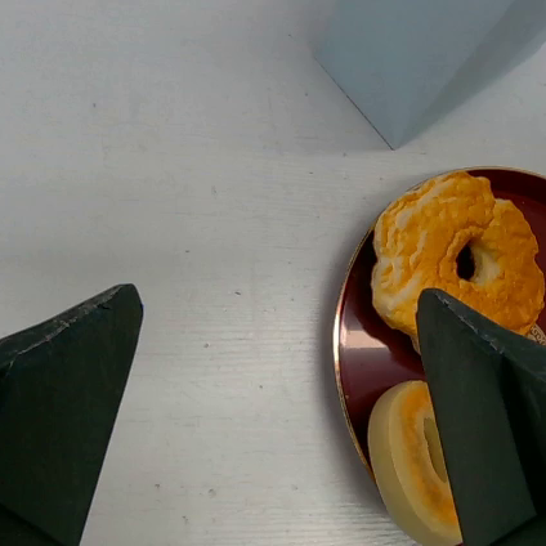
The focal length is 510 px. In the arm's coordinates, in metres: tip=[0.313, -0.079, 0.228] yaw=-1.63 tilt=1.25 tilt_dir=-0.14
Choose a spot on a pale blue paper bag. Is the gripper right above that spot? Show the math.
Pale blue paper bag: at (442, 8)
Spot straight below the gripper: (216, 372)
Offset right in the image ~ 0.114 m
Offset up in the image ~ 0.206 m
Image right, in the arm's axes = (cos(yaw), sin(yaw)) = (cos(-1.63), sin(-1.63)) = (-0.059, -0.998)
Image up, in the arm's axes = (-sin(yaw), cos(yaw)) = (0.998, -0.059)
Move = offset right * image right + offset up * image up = 0.114 * (-0.059, -0.998) + 0.206 * (0.998, -0.059) = (0.199, -0.126) m
Target = tip + move = (0.313, -0.079) + (0.199, -0.126) = (0.512, -0.205) m
Distance to move = sqrt(0.199**2 + (-0.126)**2) = 0.236 m
Lined up (within 0.02 m)? 0.236 >= 0.02, so no
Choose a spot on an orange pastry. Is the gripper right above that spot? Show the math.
Orange pastry: at (451, 237)
Spot straight below the gripper: (216, 372)
Offset right in the image ~ 0.156 m
Offset up in the image ~ 0.092 m
Image right, in the arm's axes = (cos(yaw), sin(yaw)) = (cos(-1.63), sin(-1.63)) = (-0.059, -0.998)
Image up, in the arm's axes = (-sin(yaw), cos(yaw)) = (0.998, -0.059)
Move = offset right * image right + offset up * image up = 0.156 * (-0.059, -0.998) + 0.092 * (0.998, -0.059) = (0.083, -0.161) m
Target = tip + move = (0.313, -0.079) + (0.083, -0.161) = (0.396, -0.240) m
Distance to move = sqrt(0.083**2 + (-0.161)**2) = 0.181 m
Lined up (within 0.02 m)? 0.181 >= 0.02, so no
